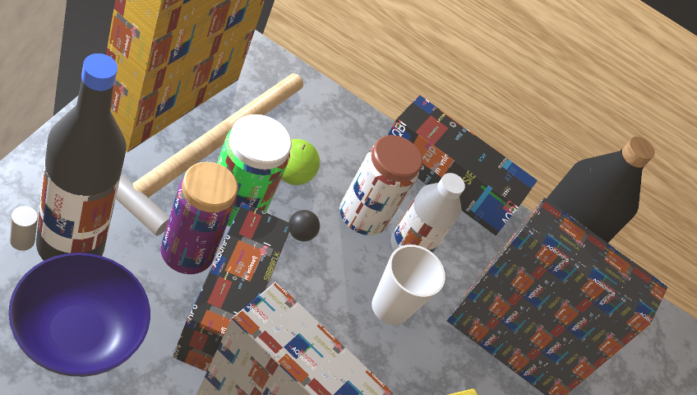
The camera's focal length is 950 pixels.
Depth comparison of the ball at (304,225) and the surface at (47,348): the farther is the ball at (304,225).
In this image, the depth of the surface at (182,242) is roughly 41.5 inches.
A string stretched from the box at (232,282) to the cylinder at (23,228) would measure 9.2 inches.
